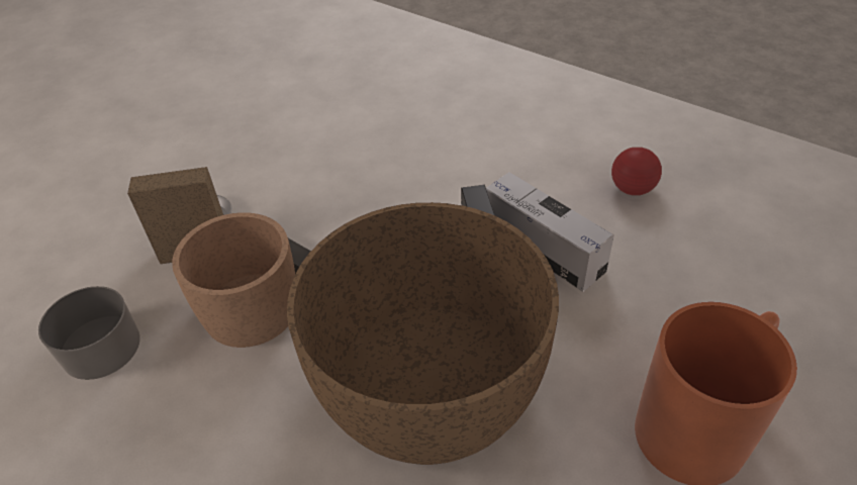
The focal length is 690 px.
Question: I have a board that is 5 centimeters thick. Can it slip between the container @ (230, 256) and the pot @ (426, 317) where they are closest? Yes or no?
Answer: no

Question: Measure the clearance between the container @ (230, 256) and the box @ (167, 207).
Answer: roughly 3 centimeters

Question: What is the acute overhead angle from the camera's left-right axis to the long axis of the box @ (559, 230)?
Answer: roughly 47 deg

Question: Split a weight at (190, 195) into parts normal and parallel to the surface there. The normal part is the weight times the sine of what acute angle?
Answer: roughly 0 deg

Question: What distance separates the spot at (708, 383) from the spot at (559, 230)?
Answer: roughly 16 centimeters

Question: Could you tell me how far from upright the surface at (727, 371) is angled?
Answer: roughly 1 deg

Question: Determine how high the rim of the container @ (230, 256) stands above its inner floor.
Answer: roughly 6 centimeters

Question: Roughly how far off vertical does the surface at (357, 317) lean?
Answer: roughly 20 deg

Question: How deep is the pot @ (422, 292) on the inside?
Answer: roughly 9 centimeters

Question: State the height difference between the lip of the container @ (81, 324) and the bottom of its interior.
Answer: roughly 3 centimeters

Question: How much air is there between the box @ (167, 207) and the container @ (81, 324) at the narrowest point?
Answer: roughly 6 centimeters

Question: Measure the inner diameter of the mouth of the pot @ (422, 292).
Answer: roughly 16 centimeters

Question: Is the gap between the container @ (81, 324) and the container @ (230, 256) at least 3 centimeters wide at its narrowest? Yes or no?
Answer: yes

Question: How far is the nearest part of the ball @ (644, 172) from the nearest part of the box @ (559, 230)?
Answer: roughly 8 centimeters

